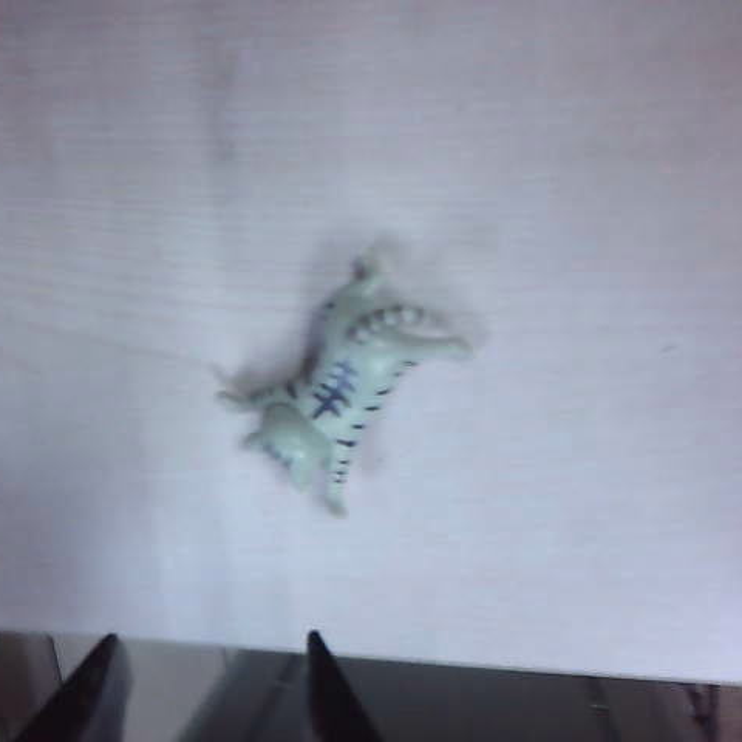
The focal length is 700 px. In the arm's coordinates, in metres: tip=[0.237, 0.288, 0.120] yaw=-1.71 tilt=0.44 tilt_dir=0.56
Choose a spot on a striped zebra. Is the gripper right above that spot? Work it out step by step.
Striped zebra: pixel (337, 394)
Going straight down, the gripper lands at: (352, 449)
Gap right in the picture: about -0.002 m
Gap up in the picture: about 0.017 m
Picture right, in the arm's axes = (cos(yaw), sin(yaw)) = (cos(-1.71), sin(-1.71)) = (-0.139, -0.990)
Picture up, in the arm's axes = (-sin(yaw), cos(yaw)) = (0.990, -0.139)
Move = gap right * picture right + gap up * picture up = -0.002 * (-0.139, -0.990) + 0.017 * (0.990, -0.139) = (0.017, 0.000) m
New position = tip + move = (0.237, 0.288) + (0.017, 0.000) = (0.254, 0.288) m
Distance to move = sqrt(0.017^2 + 0.000^2) = 0.017 m
Lined up (within 0.02 m)? 0.017 < 0.02, so yes
